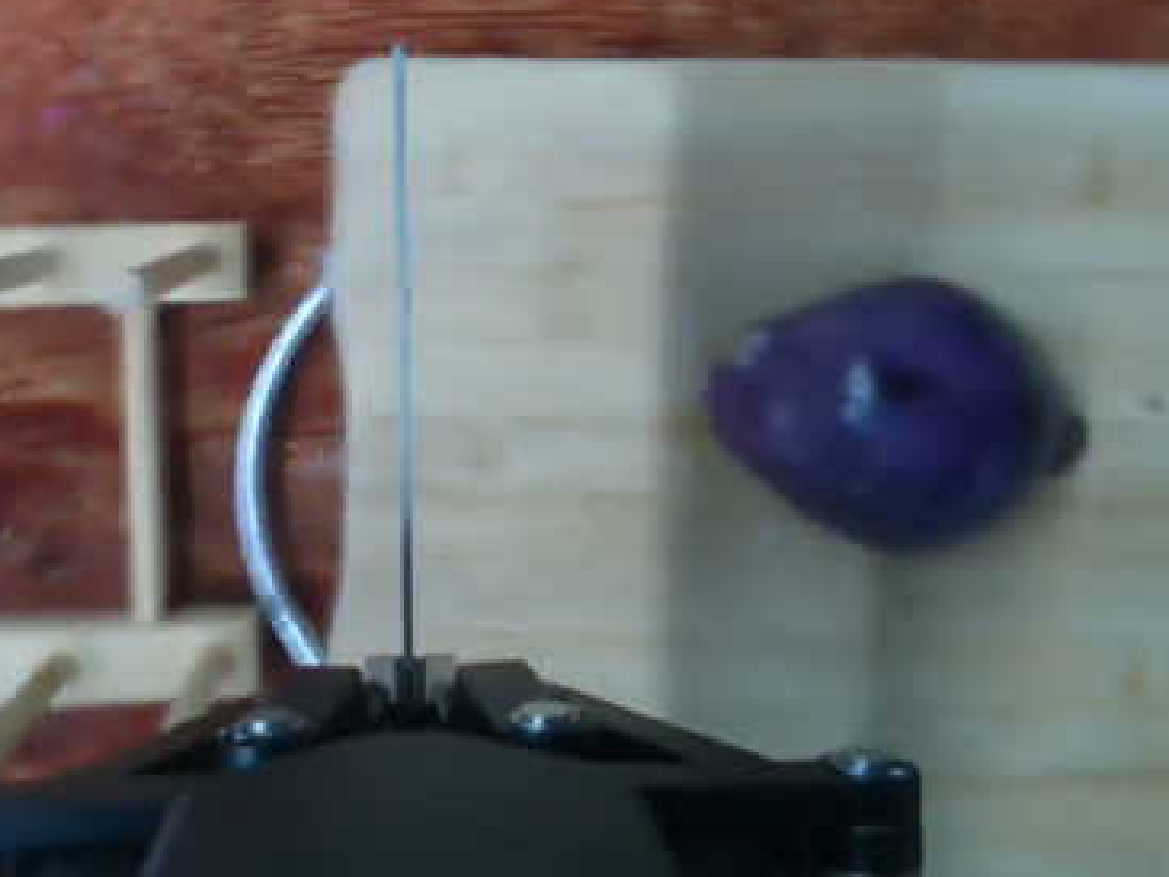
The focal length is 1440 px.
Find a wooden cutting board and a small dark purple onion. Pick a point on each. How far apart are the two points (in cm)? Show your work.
Wooden cutting board: pixel (1148, 670), depth ≈ 39.8 cm
Small dark purple onion: pixel (885, 398), depth ≈ 36.7 cm
Gap across the image ≈ 11.2 cm
Depth gap = 39.8 − 36.7 = 3.1 cm
Distance = √(gap across the image² + depth gap²) = √(11.2² + 3.1²) = 11.6 cm
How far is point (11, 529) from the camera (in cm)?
41.6
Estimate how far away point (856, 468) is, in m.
0.37
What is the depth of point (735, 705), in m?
0.40
